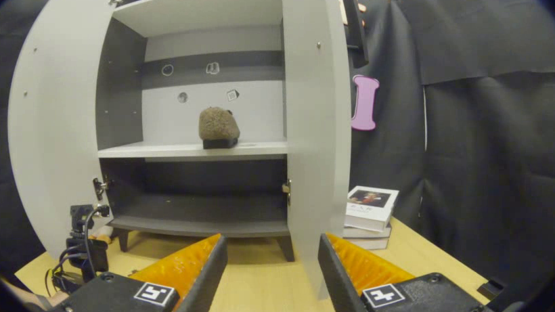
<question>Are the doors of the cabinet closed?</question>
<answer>No, the doors of the cabinet are open.</answer>
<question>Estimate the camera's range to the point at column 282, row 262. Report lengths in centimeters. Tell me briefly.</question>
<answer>Roughly 46.4 cm.</answer>
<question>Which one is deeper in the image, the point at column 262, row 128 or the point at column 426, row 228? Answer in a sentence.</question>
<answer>The point at column 426, row 228 is deeper.</answer>
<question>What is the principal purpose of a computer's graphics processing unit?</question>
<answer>A graphics processing unit performs many calculations in parallel, chiefly to render images and video.</answer>
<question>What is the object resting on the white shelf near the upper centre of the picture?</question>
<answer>It is a brown, rough-textured, rounded object resembling a rock, with a black base.</answer>
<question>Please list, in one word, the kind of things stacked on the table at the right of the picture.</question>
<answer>Books</answer>
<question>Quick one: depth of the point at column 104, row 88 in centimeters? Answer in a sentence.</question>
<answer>I'd say 40.1 cm.</answer>
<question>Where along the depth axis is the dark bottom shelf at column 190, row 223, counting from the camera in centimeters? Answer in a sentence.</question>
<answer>I'd estimate 44.3 cm.</answer>
